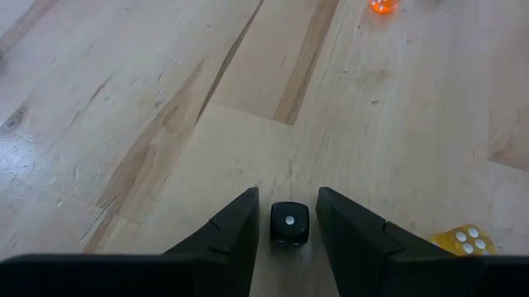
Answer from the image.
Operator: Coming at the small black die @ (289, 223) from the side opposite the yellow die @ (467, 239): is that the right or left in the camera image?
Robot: Left.
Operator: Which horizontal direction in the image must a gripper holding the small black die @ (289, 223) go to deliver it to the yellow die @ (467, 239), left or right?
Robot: Right.
